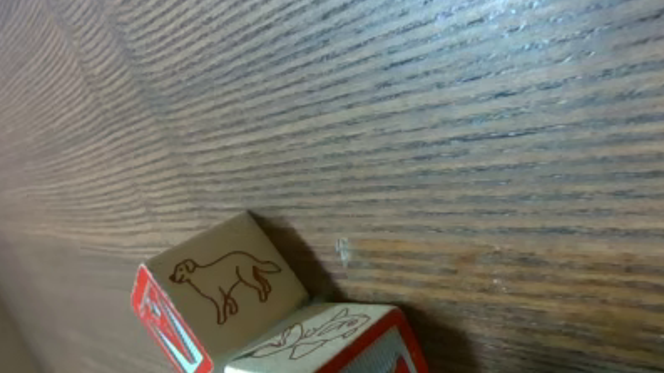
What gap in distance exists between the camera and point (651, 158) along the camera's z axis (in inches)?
2.47

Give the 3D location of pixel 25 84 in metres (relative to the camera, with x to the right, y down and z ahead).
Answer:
(-0.124, -0.041, 0.240)

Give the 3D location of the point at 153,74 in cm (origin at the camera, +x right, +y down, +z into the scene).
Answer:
(-4.6, -2.9, 15.2)

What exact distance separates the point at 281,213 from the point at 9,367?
0.697m

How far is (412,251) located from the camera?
10.3 centimetres

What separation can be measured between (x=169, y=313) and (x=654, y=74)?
109 mm

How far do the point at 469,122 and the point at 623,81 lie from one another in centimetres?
2.4

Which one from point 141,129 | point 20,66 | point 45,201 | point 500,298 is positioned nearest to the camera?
point 500,298

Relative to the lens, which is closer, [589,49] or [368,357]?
[589,49]

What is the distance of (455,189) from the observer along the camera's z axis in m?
0.089

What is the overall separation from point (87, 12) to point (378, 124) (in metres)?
0.111

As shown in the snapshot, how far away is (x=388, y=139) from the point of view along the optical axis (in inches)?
3.77

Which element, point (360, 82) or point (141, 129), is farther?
point (141, 129)

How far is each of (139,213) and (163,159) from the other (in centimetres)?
4.3

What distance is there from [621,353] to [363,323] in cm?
4.8

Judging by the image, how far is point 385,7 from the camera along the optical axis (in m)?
0.085

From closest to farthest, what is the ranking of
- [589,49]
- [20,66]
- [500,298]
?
1. [589,49]
2. [500,298]
3. [20,66]

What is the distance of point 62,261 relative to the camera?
344mm

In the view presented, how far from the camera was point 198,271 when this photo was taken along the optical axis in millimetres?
129

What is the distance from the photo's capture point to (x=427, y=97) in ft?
0.281

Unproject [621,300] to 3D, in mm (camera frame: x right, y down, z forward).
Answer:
(42, 16, 73)

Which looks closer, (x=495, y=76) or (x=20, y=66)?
(x=495, y=76)

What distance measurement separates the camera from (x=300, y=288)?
0.447 feet
